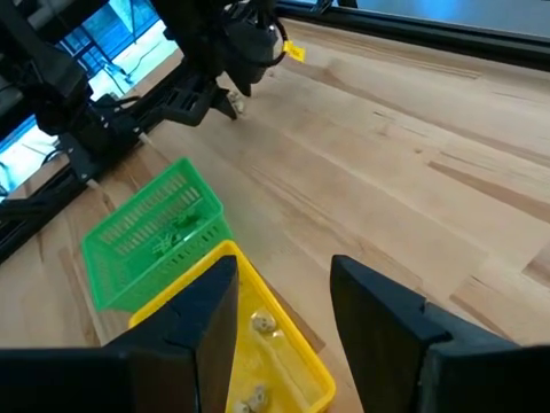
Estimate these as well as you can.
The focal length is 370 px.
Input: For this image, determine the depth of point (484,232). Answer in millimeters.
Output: 294 millimeters
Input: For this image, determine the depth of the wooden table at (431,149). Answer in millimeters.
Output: 357 millimeters
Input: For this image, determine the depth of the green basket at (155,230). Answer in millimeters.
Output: 432 millimeters
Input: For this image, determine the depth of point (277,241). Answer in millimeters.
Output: 367 millimeters
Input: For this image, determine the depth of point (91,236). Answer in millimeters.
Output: 402 millimeters
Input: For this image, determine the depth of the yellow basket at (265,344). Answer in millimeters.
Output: 310 millimeters
